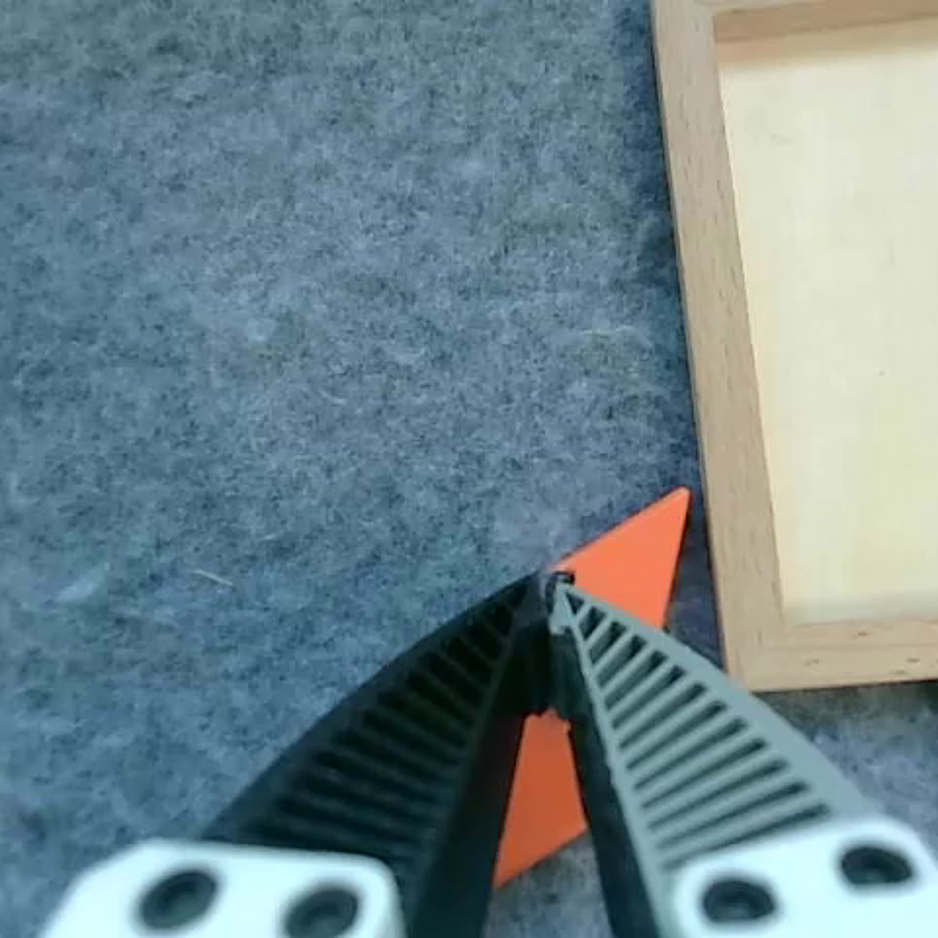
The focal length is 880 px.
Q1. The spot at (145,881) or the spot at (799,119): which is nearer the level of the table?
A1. It's the spot at (799,119).

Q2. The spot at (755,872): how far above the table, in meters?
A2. Its height is 0.07 metres.

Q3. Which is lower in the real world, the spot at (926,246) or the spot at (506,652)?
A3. It's the spot at (926,246).

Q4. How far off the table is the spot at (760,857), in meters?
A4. It's 0.07 metres up.

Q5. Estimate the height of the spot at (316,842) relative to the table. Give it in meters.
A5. It's 0.06 metres up.

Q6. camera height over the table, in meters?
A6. It's 0.14 metres up.

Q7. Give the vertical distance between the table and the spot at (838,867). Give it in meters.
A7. Its height is 0.06 metres.

